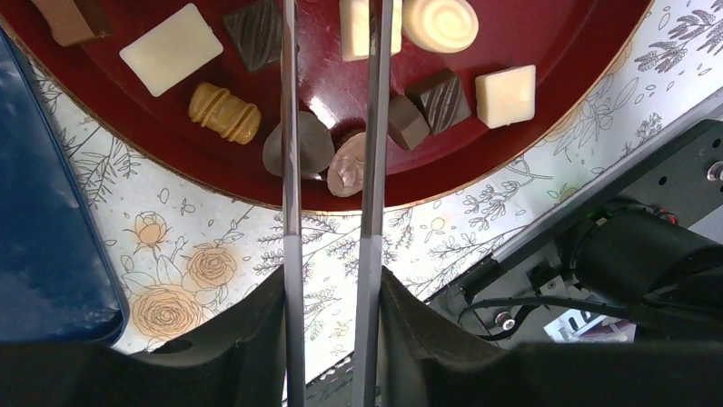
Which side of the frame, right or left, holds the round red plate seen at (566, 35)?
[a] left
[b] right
[b] right
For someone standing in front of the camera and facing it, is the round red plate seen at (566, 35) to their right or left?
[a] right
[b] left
[b] left
